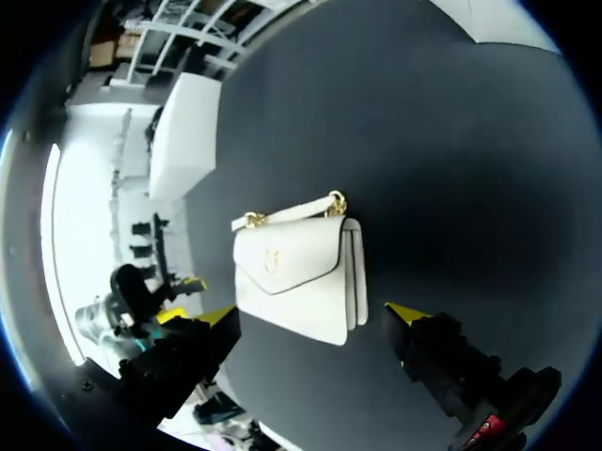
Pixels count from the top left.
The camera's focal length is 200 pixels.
When pixel x=356, y=94 and pixel x=182, y=226 are compared by distance to the camera, the closer is pixel x=356, y=94.
The Euclidean distance from pixel x=356, y=94 to pixel x=377, y=239 measures 190 mm.
The camera sees pixel x=456, y=291 at a depth of 160 mm.
Comparing pixel x=377, y=239 and pixel x=230, y=359, the smaller distance from the camera belongs to pixel x=377, y=239.
The distance between the lens and pixel x=425, y=164 is 174 mm.
Measured point to point, pixel x=425, y=164 and pixel x=458, y=318 are 169 mm apart.
